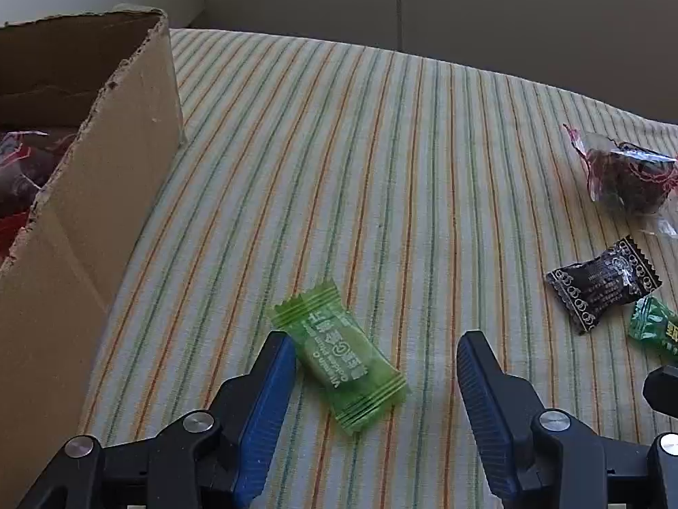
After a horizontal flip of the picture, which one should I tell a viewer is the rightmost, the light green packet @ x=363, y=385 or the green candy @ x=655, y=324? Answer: the light green packet
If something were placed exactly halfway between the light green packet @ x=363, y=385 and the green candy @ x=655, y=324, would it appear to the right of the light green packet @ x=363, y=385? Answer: yes
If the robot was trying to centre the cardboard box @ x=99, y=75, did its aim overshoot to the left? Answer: no
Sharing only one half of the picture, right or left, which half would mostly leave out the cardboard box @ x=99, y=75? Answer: right
